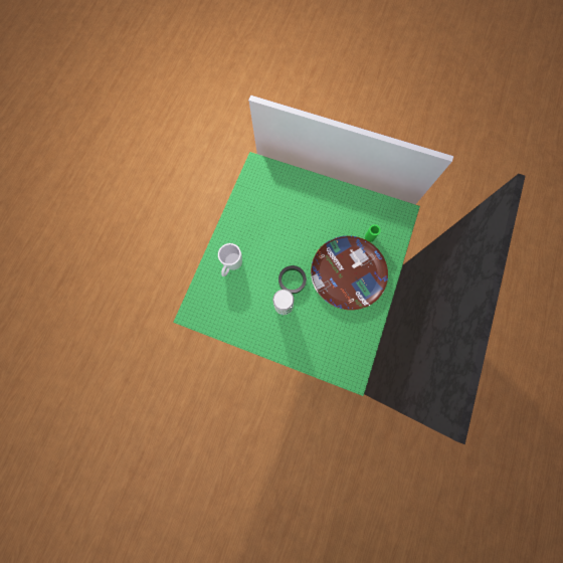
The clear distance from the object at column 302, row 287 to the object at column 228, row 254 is 5 in.
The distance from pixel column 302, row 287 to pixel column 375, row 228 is 13 in.
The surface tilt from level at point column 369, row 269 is 0 deg.
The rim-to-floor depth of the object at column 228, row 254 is 3 in.
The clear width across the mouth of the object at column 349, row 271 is 10 in.
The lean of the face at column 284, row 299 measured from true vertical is 90 deg.
